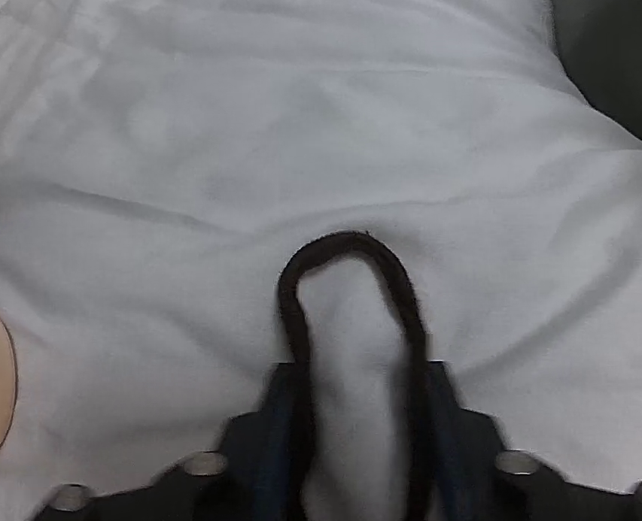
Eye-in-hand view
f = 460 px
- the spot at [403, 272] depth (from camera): 13.3 cm.
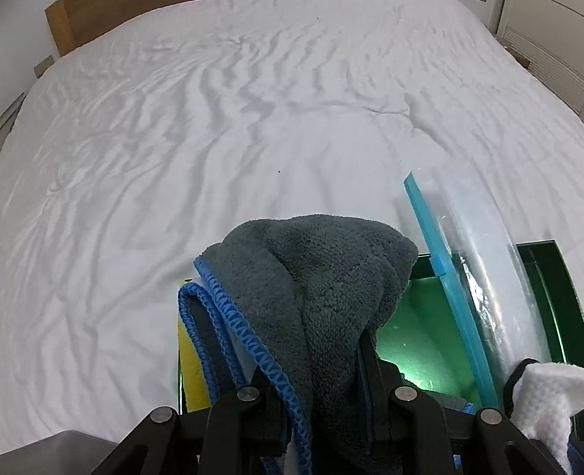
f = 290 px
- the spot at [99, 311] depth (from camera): 20.5 cm.
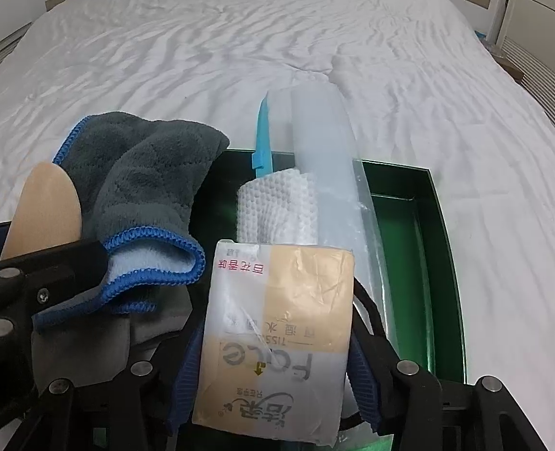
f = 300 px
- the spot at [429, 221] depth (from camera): 20.7 cm.
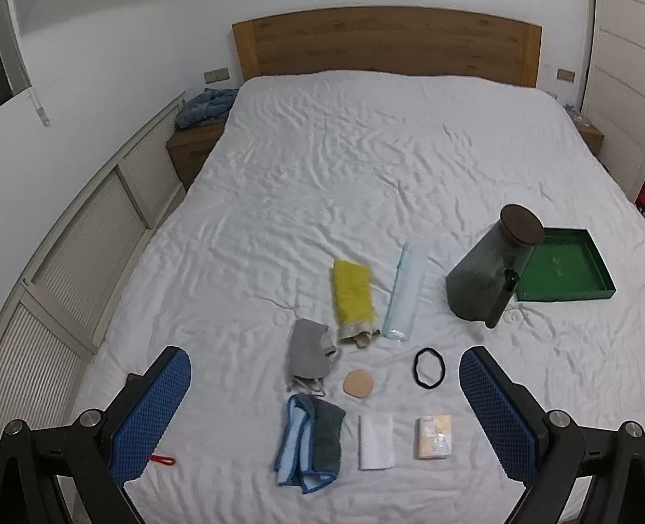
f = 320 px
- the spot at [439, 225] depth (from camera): 77.4 cm.
